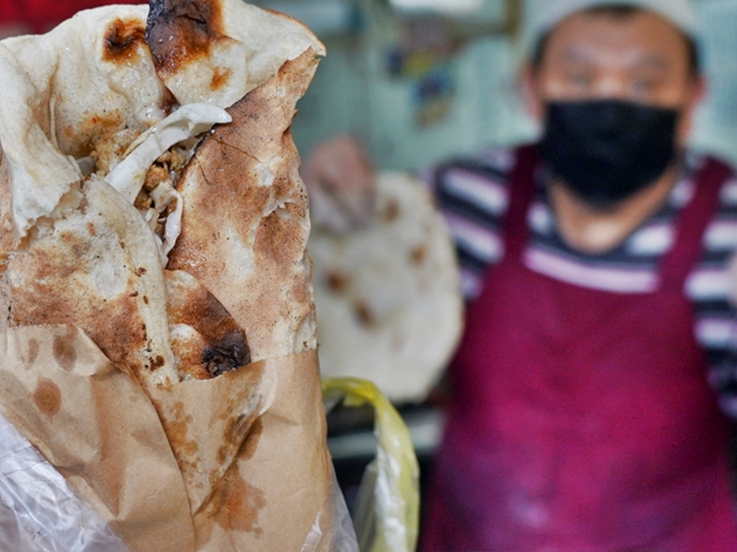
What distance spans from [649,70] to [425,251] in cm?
89

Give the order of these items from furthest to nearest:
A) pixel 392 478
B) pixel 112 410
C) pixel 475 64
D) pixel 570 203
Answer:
pixel 475 64
pixel 570 203
pixel 392 478
pixel 112 410

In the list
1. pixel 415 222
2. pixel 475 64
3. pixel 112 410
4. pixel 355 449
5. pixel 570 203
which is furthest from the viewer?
pixel 475 64

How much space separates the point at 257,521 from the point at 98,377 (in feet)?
0.69

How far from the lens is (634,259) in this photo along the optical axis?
109 inches

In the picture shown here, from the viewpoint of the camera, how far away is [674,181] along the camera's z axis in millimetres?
2805

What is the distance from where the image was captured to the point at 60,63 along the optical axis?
2.62 ft

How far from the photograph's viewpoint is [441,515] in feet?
10.4

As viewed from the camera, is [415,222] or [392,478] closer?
[392,478]

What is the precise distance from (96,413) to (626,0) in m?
2.37

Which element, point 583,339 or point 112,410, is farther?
point 583,339

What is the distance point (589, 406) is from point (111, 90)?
90.1 inches

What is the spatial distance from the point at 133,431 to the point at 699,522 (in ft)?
8.39

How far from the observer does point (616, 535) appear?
2787 millimetres

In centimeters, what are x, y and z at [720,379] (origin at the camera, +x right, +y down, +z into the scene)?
(111, 33, 280)

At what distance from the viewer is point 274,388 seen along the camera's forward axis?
32.1 inches

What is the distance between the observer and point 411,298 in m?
2.40

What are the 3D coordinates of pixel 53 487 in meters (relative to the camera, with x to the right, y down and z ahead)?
(-0.29, 0.19, 0.78)

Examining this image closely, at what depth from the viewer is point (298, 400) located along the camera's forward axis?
0.82m

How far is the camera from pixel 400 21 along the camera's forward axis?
17.7 feet

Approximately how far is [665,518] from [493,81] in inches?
109

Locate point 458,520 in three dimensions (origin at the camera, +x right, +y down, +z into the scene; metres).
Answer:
(0.32, 0.86, 3.09)

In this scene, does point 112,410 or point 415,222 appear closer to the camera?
point 112,410
